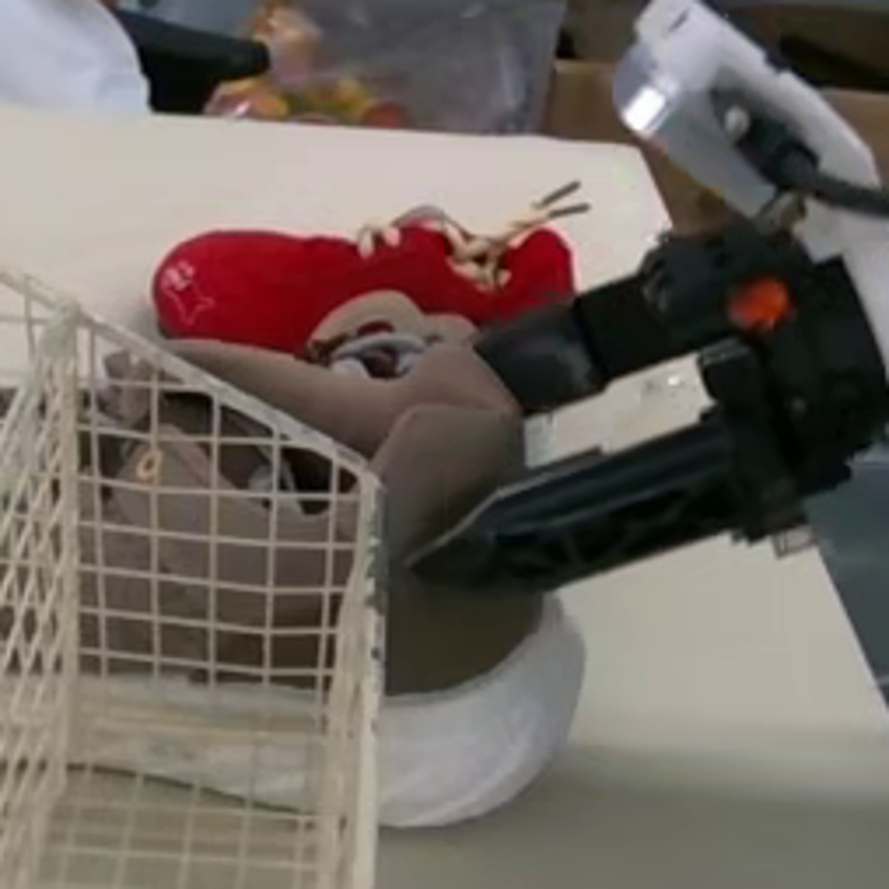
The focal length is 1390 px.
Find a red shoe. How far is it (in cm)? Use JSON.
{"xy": [274, 292], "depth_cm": 50.9}
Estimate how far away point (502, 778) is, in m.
0.339
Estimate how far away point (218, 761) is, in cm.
34.6
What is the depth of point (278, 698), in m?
0.339
